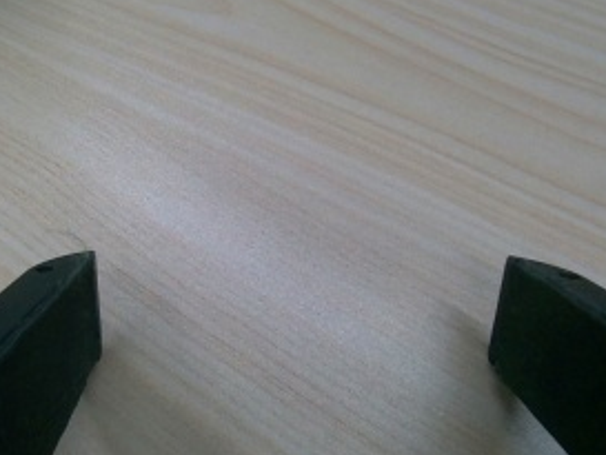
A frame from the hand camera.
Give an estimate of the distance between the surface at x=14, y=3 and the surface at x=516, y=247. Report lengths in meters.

About 0.167 m, straight-line.

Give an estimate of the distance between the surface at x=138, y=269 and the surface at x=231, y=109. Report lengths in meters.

About 0.053 m, straight-line.

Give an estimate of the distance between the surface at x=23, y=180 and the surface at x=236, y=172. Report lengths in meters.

About 0.055 m, straight-line.

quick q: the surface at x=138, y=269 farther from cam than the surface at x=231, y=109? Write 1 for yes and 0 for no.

0

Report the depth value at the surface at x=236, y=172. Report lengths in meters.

I'd estimate 0.124 m.

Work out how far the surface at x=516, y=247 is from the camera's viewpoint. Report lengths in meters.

Around 0.121 m.

